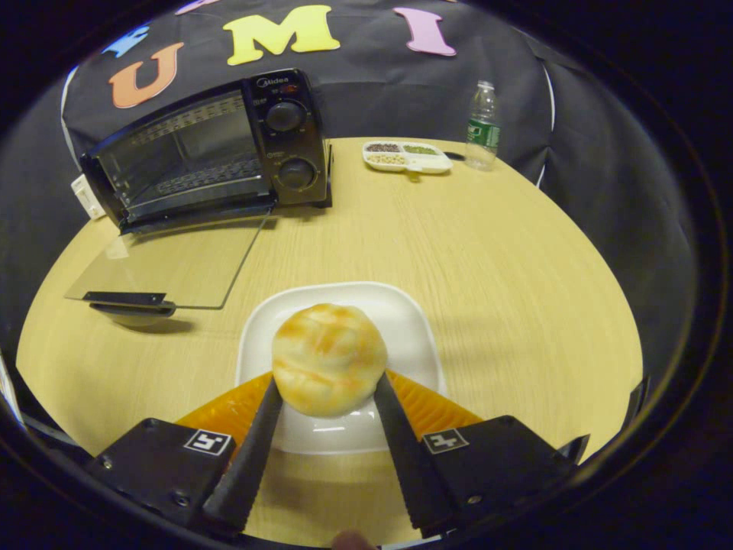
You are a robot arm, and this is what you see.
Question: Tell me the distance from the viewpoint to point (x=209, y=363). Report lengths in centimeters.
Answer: 15.9 centimeters

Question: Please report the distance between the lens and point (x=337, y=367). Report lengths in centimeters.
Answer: 11.8 centimeters

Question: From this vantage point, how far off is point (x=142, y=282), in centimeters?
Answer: 22.1 centimeters

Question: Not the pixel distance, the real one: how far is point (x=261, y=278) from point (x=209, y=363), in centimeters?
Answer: 11.0 centimeters

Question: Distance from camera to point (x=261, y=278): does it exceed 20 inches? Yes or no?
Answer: no

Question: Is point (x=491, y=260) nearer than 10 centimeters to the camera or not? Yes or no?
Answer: no

